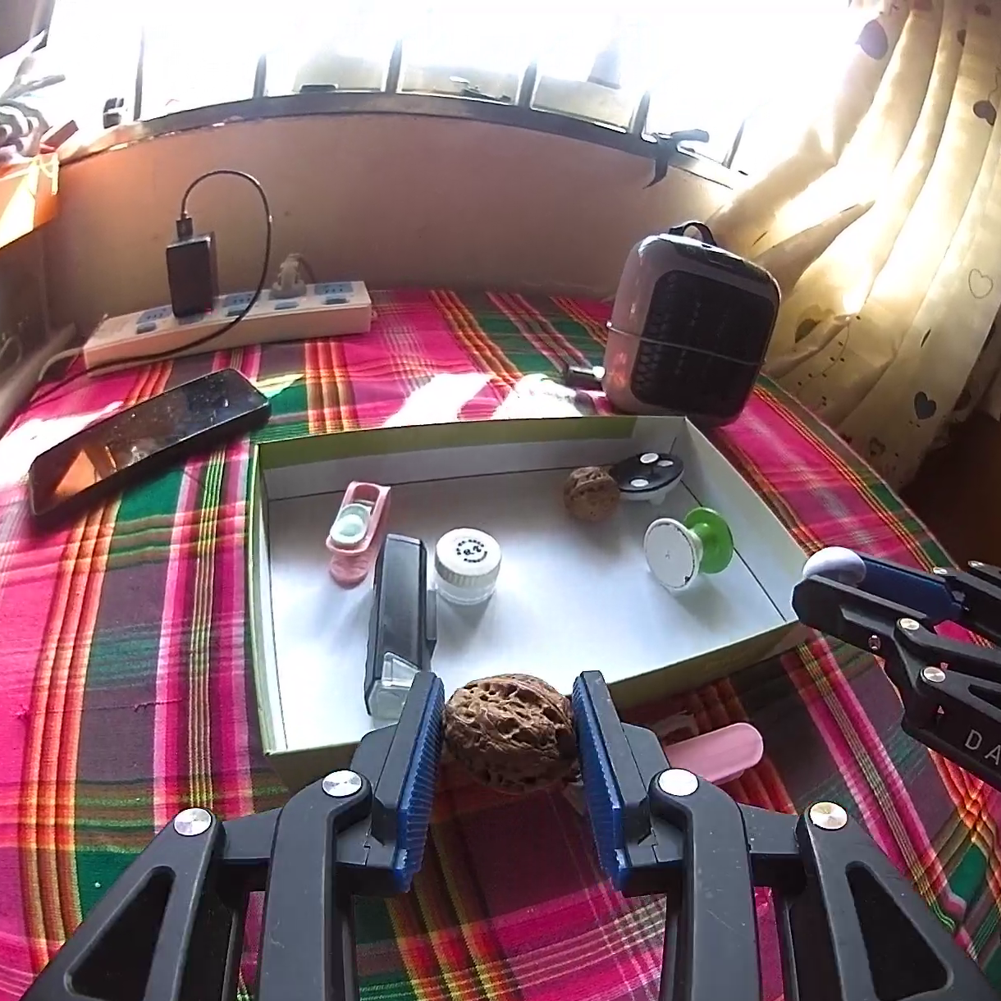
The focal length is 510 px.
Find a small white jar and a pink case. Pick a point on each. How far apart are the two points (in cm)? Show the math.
Small white jar: at (467, 564), depth ≈ 19.9 cm
Pink case: at (358, 533), depth ≈ 19.5 cm
Difference in the image plane ≈ 4.5 cm
Depth difference = 19.9 - 19.5 = 0.4 cm
Straight-line distance = sqrt(difference in the image plane^2 + depth difference^2) = sqrt(4.5^2 + 0.4^2) = 4.5 cm
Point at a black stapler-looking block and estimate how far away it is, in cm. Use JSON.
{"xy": [399, 624], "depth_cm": 16.5}
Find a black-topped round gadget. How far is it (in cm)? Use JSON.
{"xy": [646, 476], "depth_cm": 26.4}
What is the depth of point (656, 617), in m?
0.223
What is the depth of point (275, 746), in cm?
12.8
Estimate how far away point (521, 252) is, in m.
0.496
